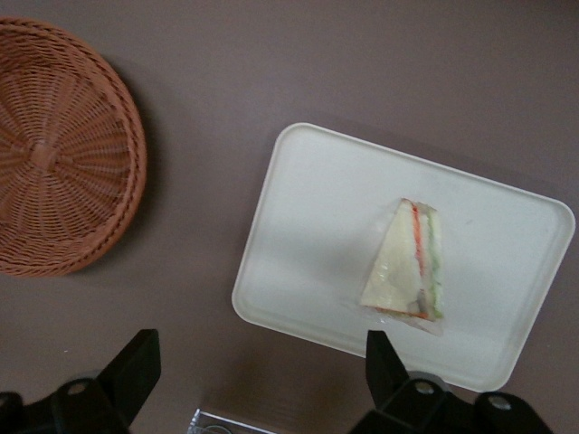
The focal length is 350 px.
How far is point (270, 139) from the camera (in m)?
0.43
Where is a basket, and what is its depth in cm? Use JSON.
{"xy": [73, 153], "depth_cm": 44.0}
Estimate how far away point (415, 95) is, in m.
0.42
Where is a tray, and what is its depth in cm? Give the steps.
Position in the image: (335, 187)
Opposite edges: (255, 215), (541, 303)
Size in the image = sqrt((541 - 255)^2 + (303 - 215)^2) = 299 px
Real size: about 38.0 cm
Depth = focal length * real size / size in the image = 350 * 38.0 / 299 = 44.5 cm
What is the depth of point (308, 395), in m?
0.48
